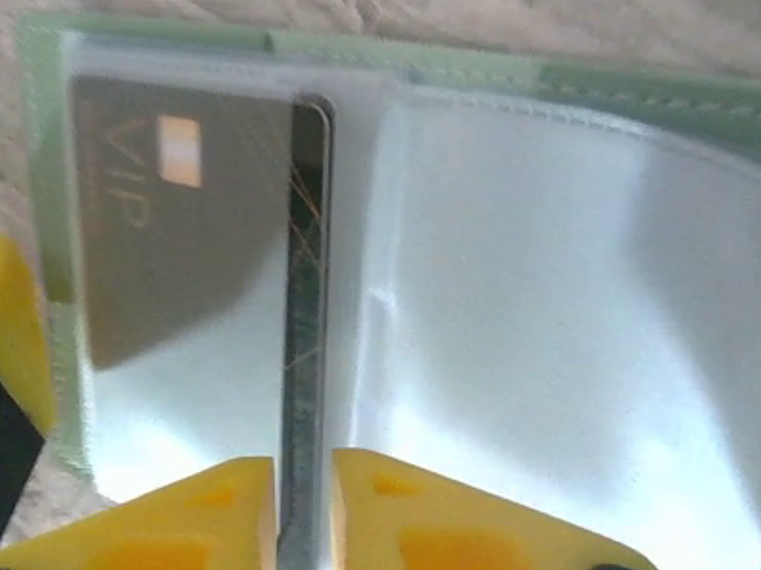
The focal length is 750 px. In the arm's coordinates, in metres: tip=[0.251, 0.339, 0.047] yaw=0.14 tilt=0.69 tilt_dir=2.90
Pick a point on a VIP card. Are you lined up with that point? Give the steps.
VIP card: at (168, 233)
Spot straight below the gripper: (408, 407)
Error right in the picture ≈ -0.045 m
Error up in the picture ≈ 0.023 m
Picture right, in the arm's axes = (cos(yaw), sin(yaw)) = (cos(0.14), sin(0.14)) = (0.990, 0.140)
Picture up, in the arm's axes = (-sin(yaw), cos(yaw)) = (-0.140, 0.990)
Move = error right × picture right + error up × picture up = -0.045 × (0.990, 0.140) + 0.023 × (-0.140, 0.990) = (-0.048, 0.016) m
Target = tip + move = (0.251, 0.339) + (-0.048, 0.016) = (0.203, 0.355) m
Length of the move = √((-0.048)² + 0.016²) = 0.051 m
Lined up (within 0.02 m)? 0.051 ≥ 0.02, so no
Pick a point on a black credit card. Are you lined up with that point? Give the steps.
Black credit card: at (306, 300)
Spot straight below the gripper: (408, 407)
Error right in the picture ≈ -0.017 m
Error up in the picture ≈ 0.015 m
Picture right, in the arm's axes = (cos(yaw), sin(yaw)) = (cos(0.14), sin(0.14)) = (0.990, 0.140)
Picture up, in the arm's axes = (-sin(yaw), cos(yaw)) = (-0.140, 0.990)
Move = error right × picture right + error up × picture up = -0.017 × (0.990, 0.140) + 0.015 × (-0.140, 0.990) = (-0.019, 0.012) m
Target = tip + move = (0.251, 0.339) + (-0.019, 0.012) = (0.232, 0.351) m
Length of the move = √((-0.019)² + 0.012²) = 0.022 m
Lined up (within 0.02 m)? 0.022 ≥ 0.02, so no
